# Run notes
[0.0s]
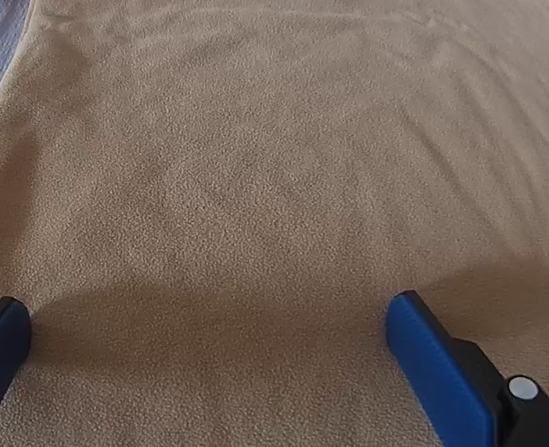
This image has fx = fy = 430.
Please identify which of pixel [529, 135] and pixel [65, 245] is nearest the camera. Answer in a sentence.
Comparing pixel [529, 135] with pixel [65, 245], the nearer to the camera is pixel [65, 245].
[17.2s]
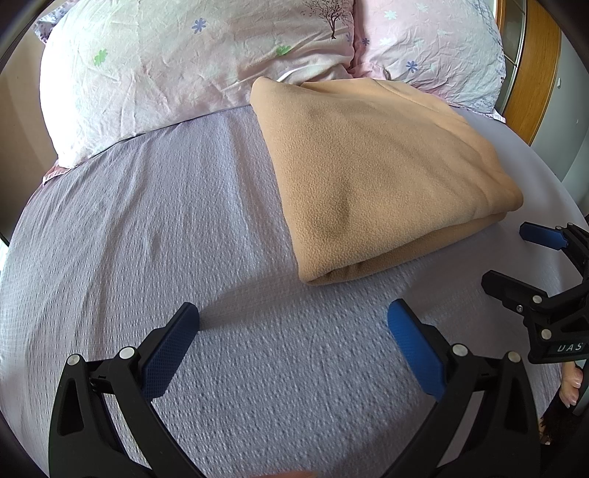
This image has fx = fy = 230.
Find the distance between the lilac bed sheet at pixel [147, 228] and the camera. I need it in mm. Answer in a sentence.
From the lens, the lilac bed sheet at pixel [147, 228] is about 150 mm away.
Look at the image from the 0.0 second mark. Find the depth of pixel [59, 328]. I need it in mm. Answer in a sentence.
Along the camera's viewing axis, pixel [59, 328] is 104 mm out.
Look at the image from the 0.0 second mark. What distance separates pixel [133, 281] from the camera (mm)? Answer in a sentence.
Measured from the camera, pixel [133, 281] is 115 mm away.
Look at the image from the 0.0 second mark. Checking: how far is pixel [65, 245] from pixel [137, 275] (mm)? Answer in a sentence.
The 3D distance between pixel [65, 245] and pixel [137, 275] comes to 24 mm.
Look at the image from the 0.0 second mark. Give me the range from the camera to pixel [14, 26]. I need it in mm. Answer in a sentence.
In camera coordinates, pixel [14, 26] has a depth of 170 mm.
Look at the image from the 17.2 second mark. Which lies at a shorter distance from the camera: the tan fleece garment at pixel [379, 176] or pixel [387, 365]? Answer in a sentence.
The tan fleece garment at pixel [379, 176] and pixel [387, 365] differ in depth, and the closer of them is pixel [387, 365].
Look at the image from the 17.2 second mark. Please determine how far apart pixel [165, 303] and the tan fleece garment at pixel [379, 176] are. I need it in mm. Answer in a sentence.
The distance separating pixel [165, 303] and the tan fleece garment at pixel [379, 176] is roughly 146 mm.
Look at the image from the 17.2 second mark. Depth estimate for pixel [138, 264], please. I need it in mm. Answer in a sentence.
Pixel [138, 264] has a depth from the camera of 133 mm.
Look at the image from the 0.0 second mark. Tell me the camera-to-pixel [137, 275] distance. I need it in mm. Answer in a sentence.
Looking through the camera, pixel [137, 275] is about 116 mm away.
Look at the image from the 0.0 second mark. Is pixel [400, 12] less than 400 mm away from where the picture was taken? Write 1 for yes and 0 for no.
1
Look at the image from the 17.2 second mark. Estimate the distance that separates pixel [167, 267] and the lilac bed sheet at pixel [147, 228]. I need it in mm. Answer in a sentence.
The direct distance between pixel [167, 267] and the lilac bed sheet at pixel [147, 228] works out to 45 mm.
